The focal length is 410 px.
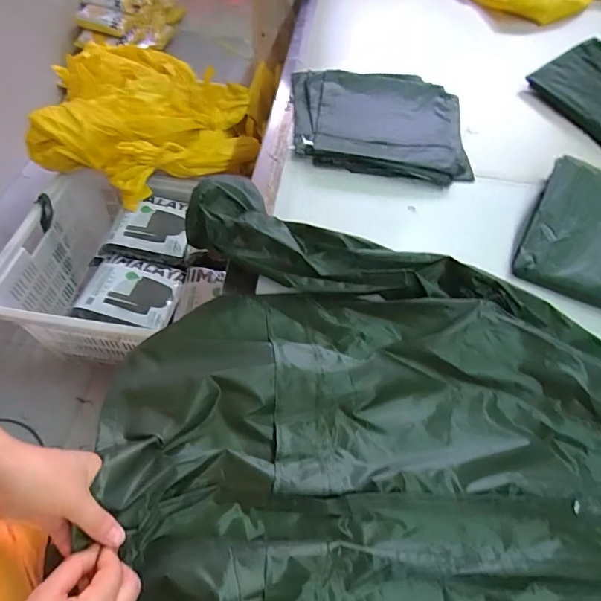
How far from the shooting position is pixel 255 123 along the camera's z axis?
1395 mm

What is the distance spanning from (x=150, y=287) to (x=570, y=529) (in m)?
1.07

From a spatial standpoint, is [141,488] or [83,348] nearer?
[141,488]

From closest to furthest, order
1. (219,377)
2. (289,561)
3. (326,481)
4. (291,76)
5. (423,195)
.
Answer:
(289,561) → (326,481) → (219,377) → (423,195) → (291,76)

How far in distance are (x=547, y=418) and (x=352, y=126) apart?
61.0cm

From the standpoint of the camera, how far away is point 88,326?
1.01 meters

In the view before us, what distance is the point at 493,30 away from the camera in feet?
4.21

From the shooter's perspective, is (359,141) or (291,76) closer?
(359,141)

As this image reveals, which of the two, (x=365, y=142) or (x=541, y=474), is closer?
(x=541, y=474)

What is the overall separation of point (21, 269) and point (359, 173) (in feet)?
3.13

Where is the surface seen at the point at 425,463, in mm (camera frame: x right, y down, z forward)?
(136, 178, 453)

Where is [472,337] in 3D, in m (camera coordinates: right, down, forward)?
(0.218, 0.047, 0.525)

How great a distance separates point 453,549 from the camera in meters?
0.41

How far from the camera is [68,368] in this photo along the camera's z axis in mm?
1305

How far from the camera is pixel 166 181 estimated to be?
128.6cm

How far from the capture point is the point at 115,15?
6.353 ft

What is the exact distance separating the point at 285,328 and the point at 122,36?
6.631 ft

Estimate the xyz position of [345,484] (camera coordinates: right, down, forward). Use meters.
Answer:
(0.046, 0.189, 0.424)

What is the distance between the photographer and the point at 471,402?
515 millimetres

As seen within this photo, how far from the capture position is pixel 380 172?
758mm

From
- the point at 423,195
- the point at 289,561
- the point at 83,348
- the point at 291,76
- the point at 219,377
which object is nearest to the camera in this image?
the point at 289,561

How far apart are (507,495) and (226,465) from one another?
0.971 feet

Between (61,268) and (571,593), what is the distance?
1.41 metres
